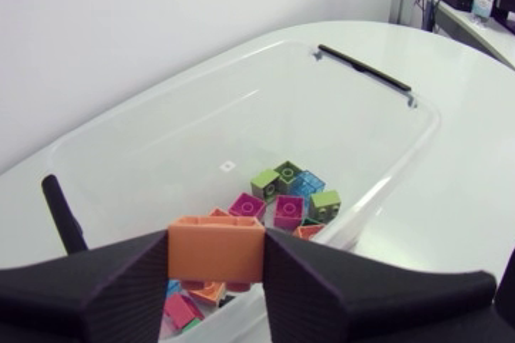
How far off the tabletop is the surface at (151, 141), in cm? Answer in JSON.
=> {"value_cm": 14.1}
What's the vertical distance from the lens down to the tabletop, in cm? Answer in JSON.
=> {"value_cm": 32.0}
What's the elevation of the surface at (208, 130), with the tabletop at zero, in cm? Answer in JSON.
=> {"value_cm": 12.2}
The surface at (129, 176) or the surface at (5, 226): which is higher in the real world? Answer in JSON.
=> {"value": "surface at (129, 176)"}
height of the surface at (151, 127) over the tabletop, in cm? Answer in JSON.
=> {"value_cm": 15.3}
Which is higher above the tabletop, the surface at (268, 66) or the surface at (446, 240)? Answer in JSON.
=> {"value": "surface at (268, 66)"}
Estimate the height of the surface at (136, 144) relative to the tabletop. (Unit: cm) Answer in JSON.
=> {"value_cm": 14.4}
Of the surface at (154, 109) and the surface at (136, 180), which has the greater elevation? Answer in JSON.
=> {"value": "surface at (154, 109)"}
